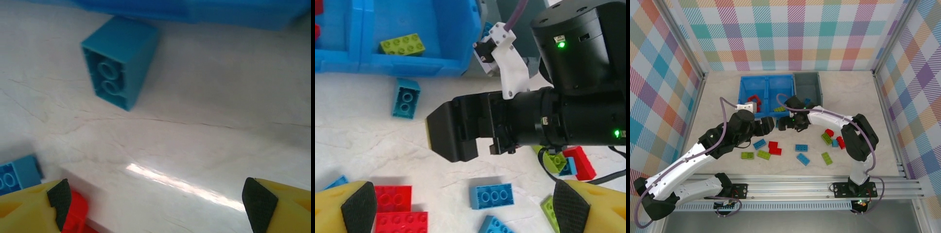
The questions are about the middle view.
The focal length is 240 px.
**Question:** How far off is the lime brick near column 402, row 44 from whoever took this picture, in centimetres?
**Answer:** Somewhere near 37.3 cm.

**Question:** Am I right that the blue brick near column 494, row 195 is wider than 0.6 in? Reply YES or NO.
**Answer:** YES

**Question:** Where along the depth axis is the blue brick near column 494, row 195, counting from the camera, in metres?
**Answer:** Close to 0.360 m.

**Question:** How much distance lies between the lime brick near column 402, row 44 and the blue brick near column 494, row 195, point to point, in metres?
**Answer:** It comes to 0.268 m.

